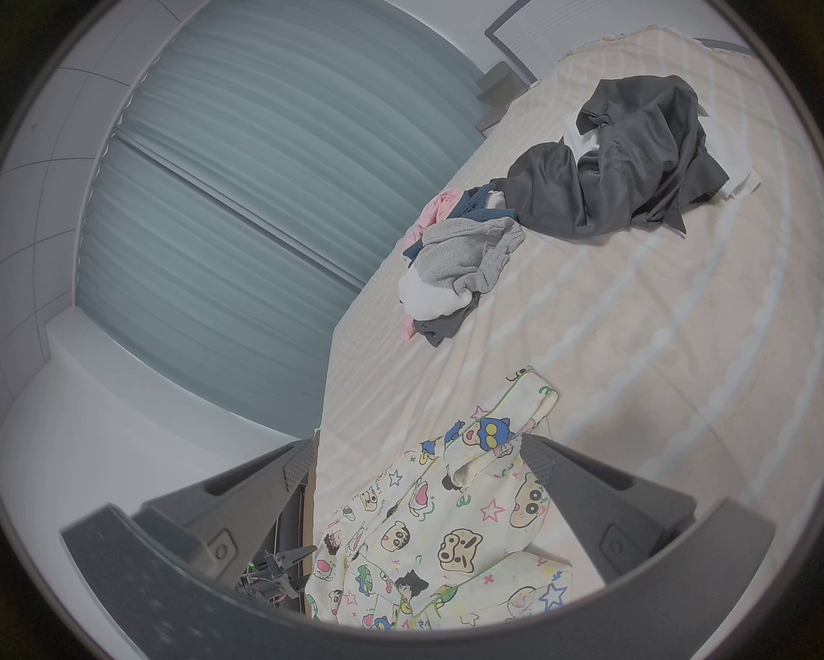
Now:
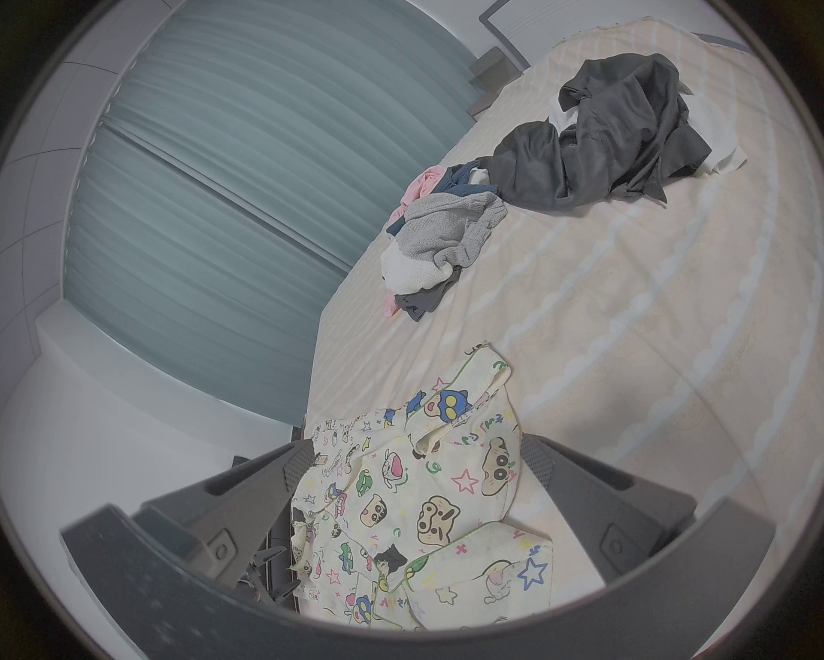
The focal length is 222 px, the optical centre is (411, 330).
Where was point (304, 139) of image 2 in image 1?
[316, 157]
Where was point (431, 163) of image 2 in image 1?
[443, 181]
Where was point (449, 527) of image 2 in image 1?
[472, 554]
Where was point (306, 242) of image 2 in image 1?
[319, 259]
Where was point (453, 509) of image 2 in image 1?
[476, 537]
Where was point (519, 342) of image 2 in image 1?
[542, 374]
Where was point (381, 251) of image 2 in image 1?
[396, 272]
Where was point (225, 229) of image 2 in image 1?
[239, 245]
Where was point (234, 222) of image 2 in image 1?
[248, 238]
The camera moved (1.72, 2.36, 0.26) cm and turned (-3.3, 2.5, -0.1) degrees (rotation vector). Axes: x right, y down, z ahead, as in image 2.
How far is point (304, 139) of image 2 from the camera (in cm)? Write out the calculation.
Same point in image 1: (316, 157)
Lens distortion: too large to triangulate
Depth by eye: about 92.8 cm
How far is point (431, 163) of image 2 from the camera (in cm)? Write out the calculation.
Same point in image 1: (443, 181)
Lens distortion: too large to triangulate
Depth by eye: about 118.8 cm
